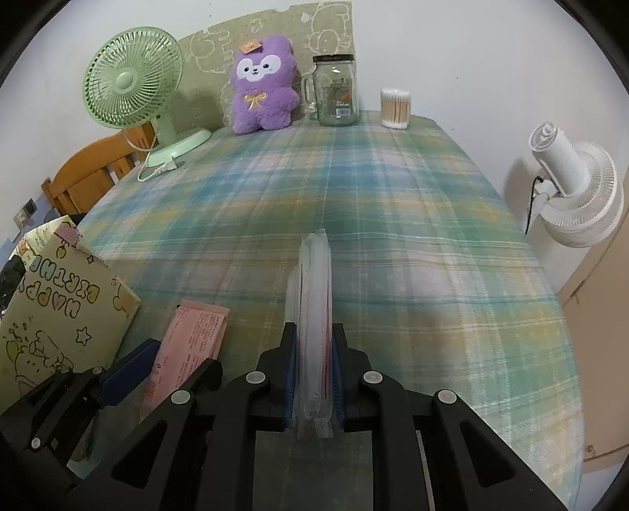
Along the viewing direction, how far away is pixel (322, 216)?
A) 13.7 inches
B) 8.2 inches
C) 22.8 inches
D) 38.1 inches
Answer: B) 8.2 inches
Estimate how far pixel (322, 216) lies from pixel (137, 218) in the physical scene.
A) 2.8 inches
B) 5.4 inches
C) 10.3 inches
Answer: C) 10.3 inches
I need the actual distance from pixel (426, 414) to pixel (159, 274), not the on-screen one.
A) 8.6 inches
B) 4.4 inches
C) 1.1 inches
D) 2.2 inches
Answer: A) 8.6 inches
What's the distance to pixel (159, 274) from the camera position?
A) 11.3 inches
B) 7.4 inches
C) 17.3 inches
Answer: B) 7.4 inches
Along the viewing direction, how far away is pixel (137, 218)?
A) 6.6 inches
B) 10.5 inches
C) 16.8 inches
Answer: B) 10.5 inches
